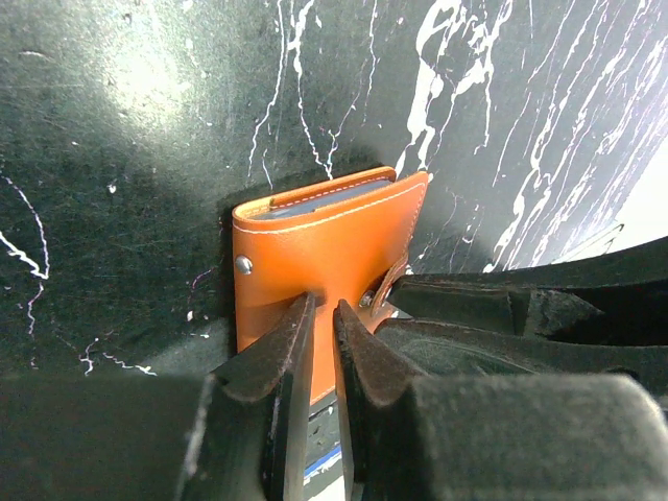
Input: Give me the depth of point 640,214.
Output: Approximately 0.595m.
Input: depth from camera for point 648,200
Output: It's roughly 0.579m from the lens.
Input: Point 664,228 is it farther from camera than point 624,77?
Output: Yes.
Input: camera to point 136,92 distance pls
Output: 0.089m or so.
